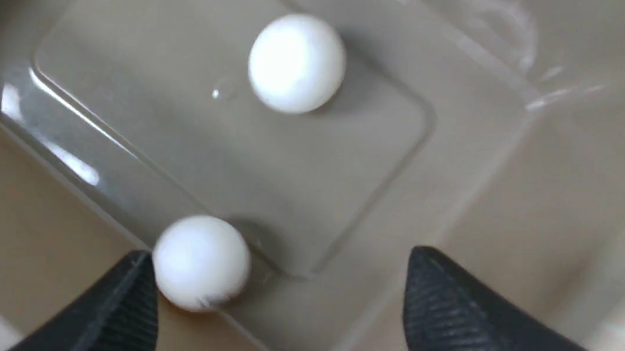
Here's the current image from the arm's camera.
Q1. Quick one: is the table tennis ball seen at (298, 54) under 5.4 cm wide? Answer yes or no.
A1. yes

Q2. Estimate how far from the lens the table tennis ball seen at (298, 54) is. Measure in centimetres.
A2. 20.9 cm

